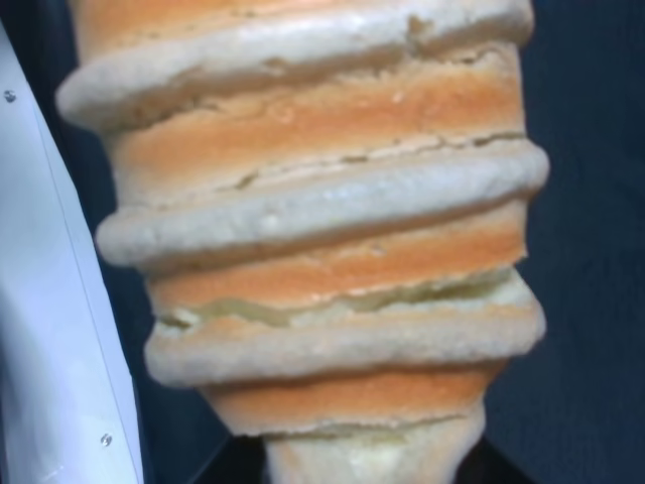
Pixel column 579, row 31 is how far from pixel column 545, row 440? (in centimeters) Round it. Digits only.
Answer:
20
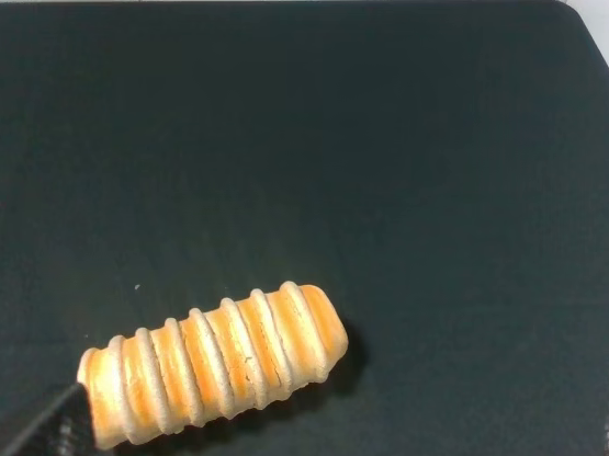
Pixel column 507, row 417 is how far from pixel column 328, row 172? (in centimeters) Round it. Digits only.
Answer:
22
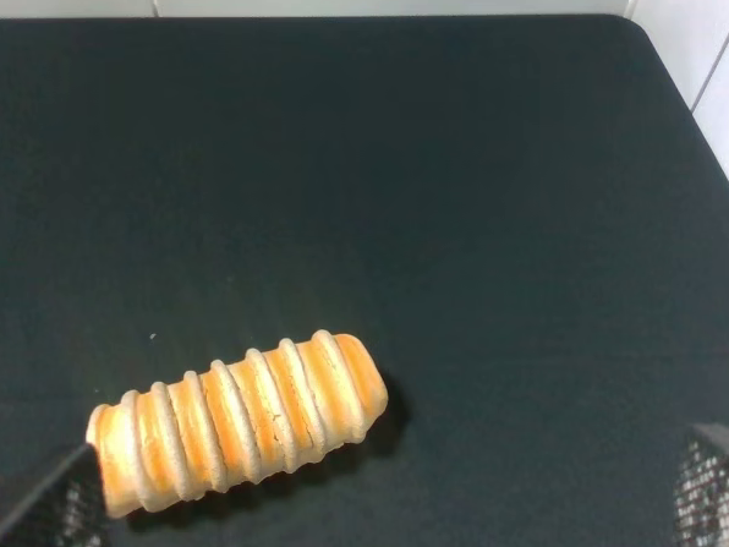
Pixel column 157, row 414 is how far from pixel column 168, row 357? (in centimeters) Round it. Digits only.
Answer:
7
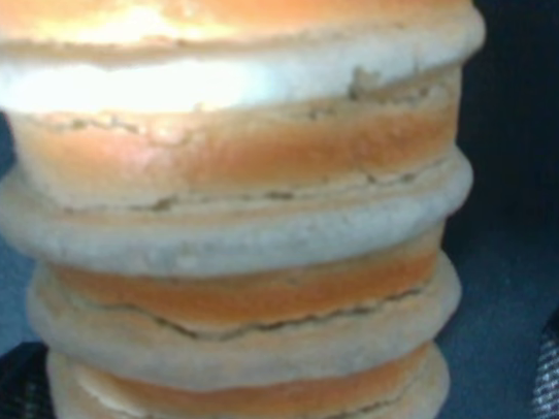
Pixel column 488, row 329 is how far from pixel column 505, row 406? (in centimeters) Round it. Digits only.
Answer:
2
